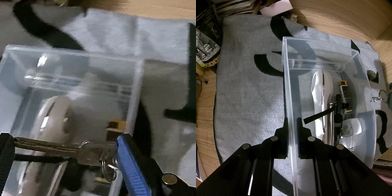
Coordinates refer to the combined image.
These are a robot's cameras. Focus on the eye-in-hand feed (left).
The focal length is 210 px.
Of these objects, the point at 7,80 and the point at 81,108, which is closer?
the point at 7,80

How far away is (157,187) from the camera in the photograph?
0.075 metres

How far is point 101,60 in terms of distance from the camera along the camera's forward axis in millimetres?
205

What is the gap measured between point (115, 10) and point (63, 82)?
0.176 m

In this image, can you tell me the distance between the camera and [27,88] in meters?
0.270

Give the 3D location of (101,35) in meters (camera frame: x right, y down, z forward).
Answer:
(0.006, -0.087, 0.283)

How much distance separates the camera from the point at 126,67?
0.680 feet

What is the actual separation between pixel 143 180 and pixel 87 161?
0.145ft

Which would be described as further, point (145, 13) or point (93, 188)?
point (145, 13)

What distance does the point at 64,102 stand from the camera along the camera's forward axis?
0.216 metres

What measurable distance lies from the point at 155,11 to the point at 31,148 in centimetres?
31.6

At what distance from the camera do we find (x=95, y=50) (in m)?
0.281

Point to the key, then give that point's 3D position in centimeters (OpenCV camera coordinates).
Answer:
[66, 150], at (-1.7, 3.0, 11.4)

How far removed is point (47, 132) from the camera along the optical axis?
20.3cm

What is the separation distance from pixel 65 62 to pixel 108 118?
0.081m

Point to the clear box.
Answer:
(69, 59)

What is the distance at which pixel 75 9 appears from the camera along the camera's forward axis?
28.2cm

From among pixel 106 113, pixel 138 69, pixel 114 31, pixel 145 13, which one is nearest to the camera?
pixel 138 69

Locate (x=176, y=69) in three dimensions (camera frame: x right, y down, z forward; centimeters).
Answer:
(10.3, -3.5, 25.8)
